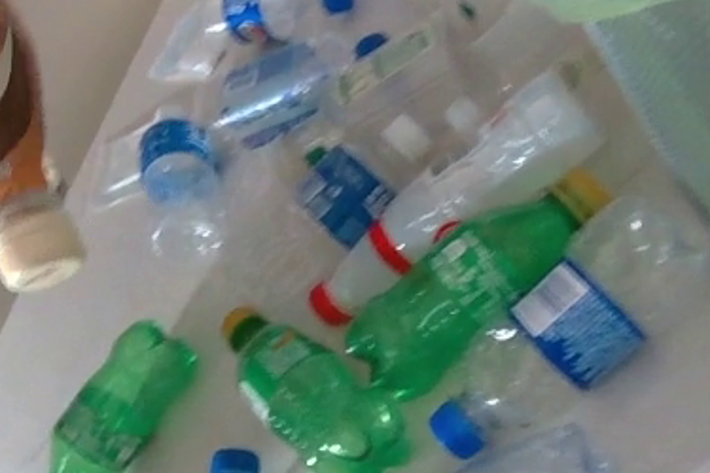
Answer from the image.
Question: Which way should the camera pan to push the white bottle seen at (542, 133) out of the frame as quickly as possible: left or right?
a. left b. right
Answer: a. left

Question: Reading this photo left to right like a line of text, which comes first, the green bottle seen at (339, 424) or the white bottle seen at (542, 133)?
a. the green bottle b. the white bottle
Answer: a. the green bottle

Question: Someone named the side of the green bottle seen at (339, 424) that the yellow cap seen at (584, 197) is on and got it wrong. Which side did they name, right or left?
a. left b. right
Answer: a. left

